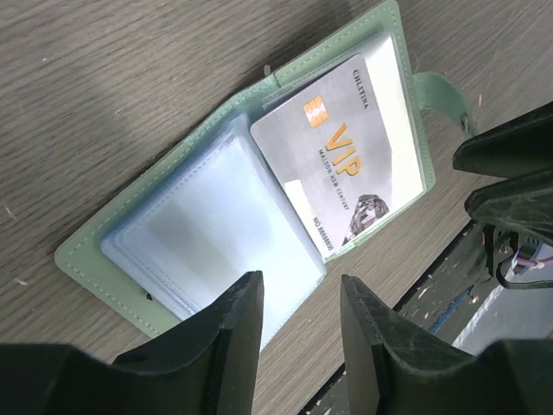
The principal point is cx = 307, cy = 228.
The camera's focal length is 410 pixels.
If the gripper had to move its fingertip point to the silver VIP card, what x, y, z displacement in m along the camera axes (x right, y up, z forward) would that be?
(0.008, 0.056, 0.019)

